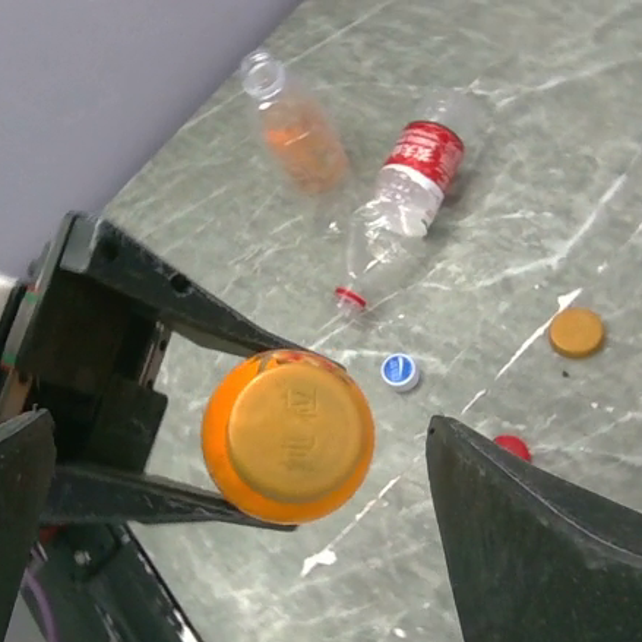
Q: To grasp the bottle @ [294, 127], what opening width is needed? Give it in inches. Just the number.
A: 2.3
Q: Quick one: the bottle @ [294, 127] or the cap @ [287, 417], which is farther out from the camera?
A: bottle
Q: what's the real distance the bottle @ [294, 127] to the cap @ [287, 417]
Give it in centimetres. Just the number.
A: 39.6
